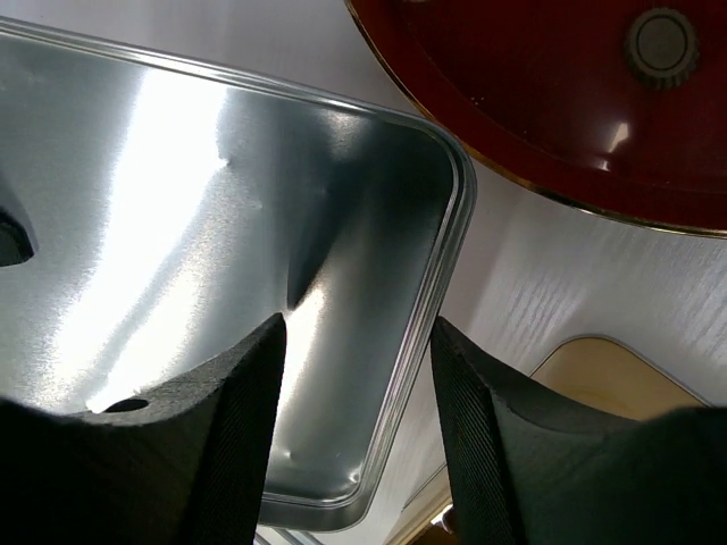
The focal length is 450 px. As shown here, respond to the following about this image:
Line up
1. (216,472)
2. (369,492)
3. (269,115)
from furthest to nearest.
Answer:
(369,492) → (269,115) → (216,472)

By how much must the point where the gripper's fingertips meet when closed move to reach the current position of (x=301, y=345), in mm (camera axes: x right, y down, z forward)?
(-20, 8, 8)

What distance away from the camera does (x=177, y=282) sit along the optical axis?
0.15 m

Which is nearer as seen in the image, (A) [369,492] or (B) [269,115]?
(B) [269,115]

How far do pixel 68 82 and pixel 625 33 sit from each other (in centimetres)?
17.8

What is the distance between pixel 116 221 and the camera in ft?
0.48

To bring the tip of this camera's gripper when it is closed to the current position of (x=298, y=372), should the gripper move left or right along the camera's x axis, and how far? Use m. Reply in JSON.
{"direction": "left", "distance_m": 0.022}

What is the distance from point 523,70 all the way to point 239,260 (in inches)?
5.01

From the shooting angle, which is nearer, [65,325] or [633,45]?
[633,45]

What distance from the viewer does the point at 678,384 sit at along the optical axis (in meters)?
0.17

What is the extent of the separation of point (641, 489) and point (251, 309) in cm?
13.2

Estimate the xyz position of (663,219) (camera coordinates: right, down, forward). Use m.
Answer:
(0.095, -0.017, 0.140)

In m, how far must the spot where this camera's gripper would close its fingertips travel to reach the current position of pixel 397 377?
0.03

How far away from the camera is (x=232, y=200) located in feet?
0.46

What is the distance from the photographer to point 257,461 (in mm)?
107

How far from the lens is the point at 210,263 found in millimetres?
150

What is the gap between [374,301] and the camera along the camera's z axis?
0.485 ft

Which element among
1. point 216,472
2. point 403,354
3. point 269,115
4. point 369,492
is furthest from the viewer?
point 369,492

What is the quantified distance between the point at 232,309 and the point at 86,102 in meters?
0.08

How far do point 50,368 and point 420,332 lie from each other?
0.14 metres

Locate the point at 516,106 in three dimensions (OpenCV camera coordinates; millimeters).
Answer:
(59, -65, 173)

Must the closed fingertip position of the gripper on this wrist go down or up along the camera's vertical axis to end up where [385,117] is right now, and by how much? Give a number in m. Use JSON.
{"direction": "up", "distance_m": 0.062}

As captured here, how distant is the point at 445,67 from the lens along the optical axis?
0.18 m

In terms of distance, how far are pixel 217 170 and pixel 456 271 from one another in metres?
0.12

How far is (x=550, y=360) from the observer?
0.19 m

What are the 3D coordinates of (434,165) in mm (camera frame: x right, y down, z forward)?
(20, -31, 128)

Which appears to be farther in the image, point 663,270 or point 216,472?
point 663,270
